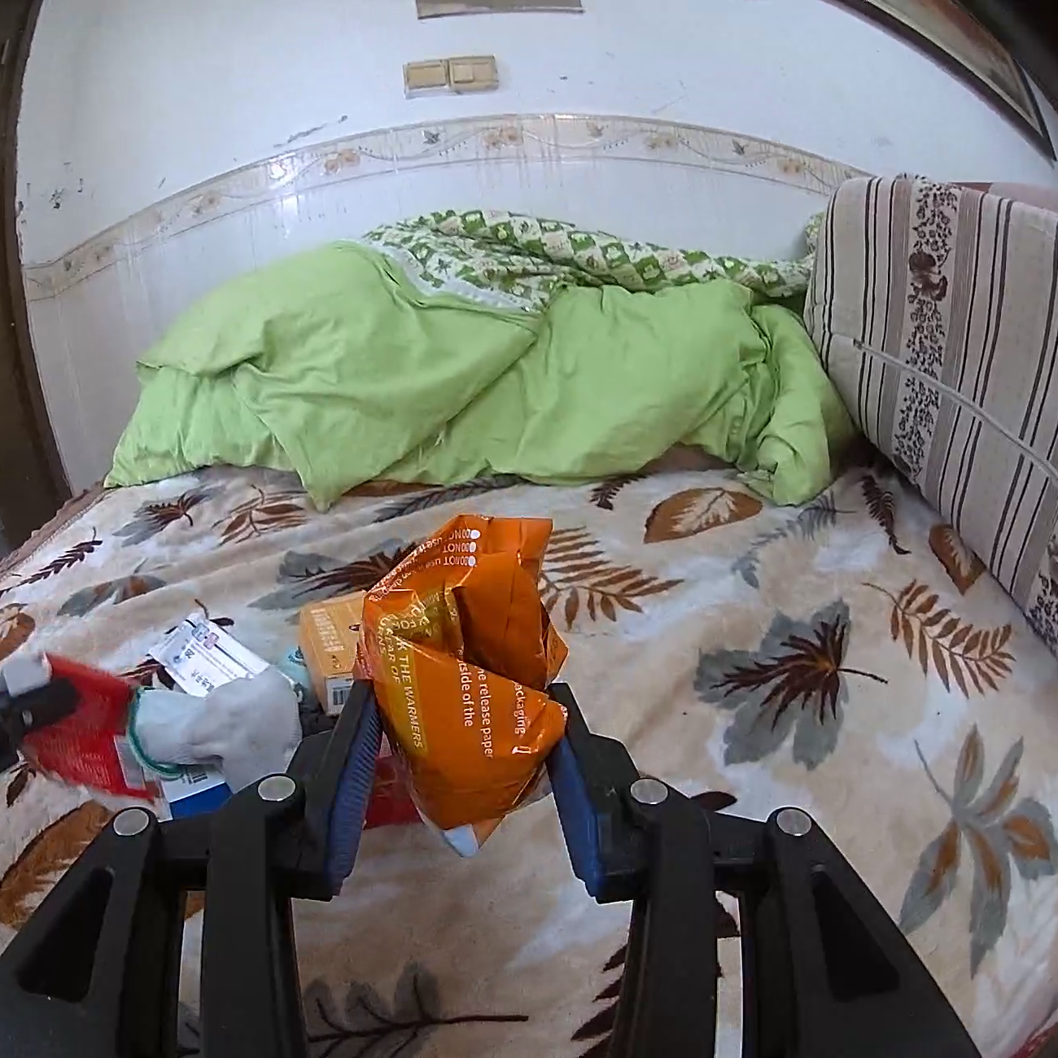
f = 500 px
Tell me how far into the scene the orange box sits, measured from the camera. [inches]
Looks like 11.3 inches.
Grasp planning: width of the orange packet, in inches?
The orange packet: about 1.7 inches.
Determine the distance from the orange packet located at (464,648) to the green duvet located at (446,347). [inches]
Estimated: 21.1 inches.
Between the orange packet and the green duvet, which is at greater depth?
I'd go with the green duvet.
